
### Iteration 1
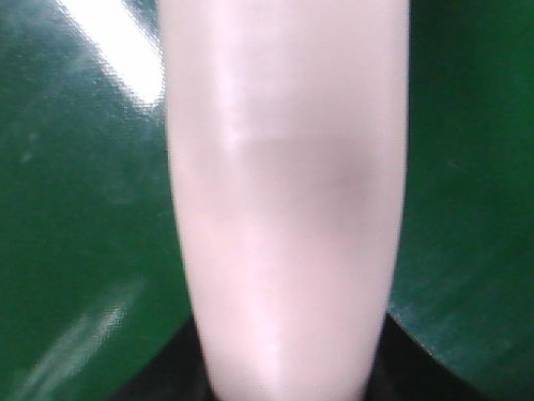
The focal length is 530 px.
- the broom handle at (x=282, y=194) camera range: 75 mm.

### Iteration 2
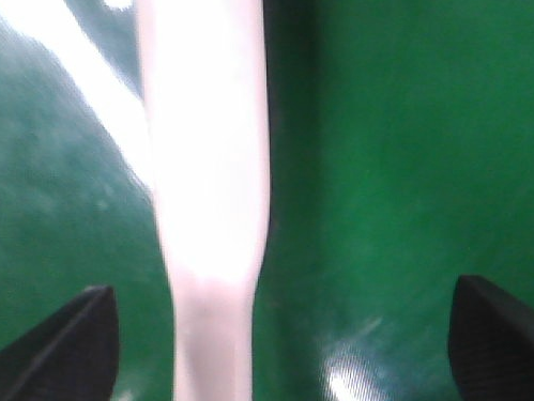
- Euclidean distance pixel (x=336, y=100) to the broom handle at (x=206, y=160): 80 mm.
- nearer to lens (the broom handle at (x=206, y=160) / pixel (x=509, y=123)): The broom handle at (x=206, y=160).
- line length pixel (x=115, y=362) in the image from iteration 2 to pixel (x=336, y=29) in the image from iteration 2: 155 mm.
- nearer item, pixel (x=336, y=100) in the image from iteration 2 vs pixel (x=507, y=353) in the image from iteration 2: Pixel (x=507, y=353) in the image from iteration 2.
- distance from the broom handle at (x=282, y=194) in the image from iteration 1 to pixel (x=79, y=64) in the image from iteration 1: 108 mm.
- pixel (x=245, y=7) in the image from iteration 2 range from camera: 160 mm.
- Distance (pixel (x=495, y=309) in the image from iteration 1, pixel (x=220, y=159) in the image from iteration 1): 136 mm.
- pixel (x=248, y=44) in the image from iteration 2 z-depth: 161 mm.
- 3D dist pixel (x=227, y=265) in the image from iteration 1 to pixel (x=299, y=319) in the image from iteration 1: 14 mm.
